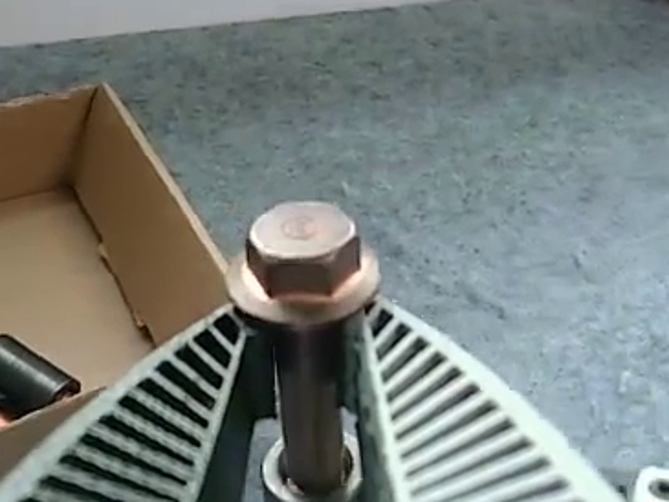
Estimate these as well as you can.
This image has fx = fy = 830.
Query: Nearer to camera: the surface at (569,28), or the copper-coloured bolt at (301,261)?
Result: The copper-coloured bolt at (301,261)
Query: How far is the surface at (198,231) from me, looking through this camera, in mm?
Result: About 294 mm
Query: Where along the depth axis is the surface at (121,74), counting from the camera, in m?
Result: About 0.445 m
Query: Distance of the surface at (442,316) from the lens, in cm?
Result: About 35.1 cm
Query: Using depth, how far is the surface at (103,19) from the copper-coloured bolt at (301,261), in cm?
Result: About 39.9 cm
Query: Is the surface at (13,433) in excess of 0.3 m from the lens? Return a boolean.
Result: False
